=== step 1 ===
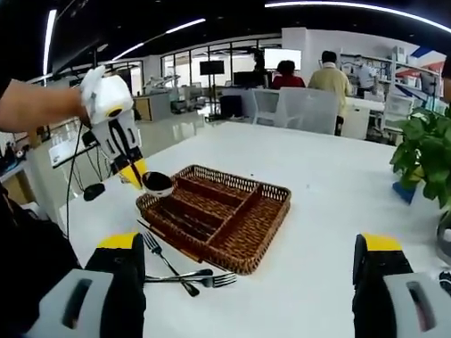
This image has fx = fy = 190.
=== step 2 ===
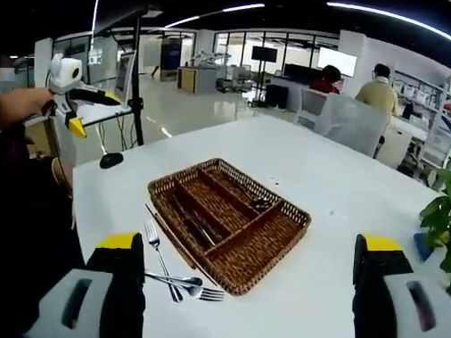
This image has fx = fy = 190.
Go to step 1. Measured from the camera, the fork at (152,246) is 40 cm away.
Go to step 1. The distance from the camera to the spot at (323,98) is 103 cm.
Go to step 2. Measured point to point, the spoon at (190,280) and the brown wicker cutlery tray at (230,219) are 19 cm apart.
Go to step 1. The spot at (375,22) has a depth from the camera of 243 cm.
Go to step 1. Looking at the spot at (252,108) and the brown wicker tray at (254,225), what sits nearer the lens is the brown wicker tray at (254,225).
